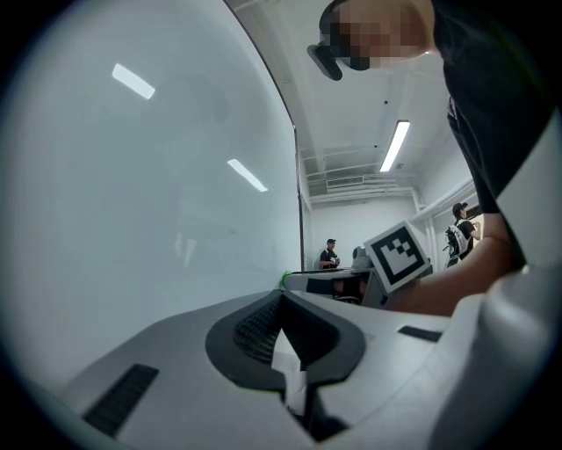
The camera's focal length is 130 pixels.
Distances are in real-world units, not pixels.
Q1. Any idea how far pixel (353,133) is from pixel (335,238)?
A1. ~253.8 centimeters

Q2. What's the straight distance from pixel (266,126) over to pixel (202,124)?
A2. ~17.3 centimeters

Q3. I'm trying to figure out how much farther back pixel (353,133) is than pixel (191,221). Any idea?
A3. ~202.6 centimeters

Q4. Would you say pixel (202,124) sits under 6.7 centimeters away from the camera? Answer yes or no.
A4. No

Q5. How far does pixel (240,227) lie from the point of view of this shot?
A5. ~13.4 centimeters

